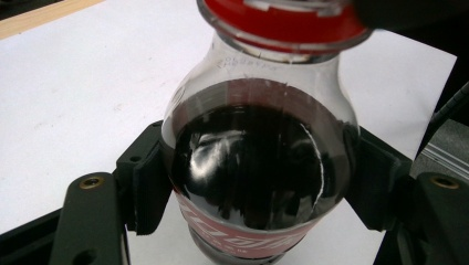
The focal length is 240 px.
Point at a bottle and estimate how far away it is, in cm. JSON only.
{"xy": [259, 129], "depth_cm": 6.9}
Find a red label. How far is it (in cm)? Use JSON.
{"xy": [251, 244], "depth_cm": 8.3}
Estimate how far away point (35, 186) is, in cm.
20.1
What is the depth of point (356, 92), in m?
0.30
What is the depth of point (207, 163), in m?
0.07
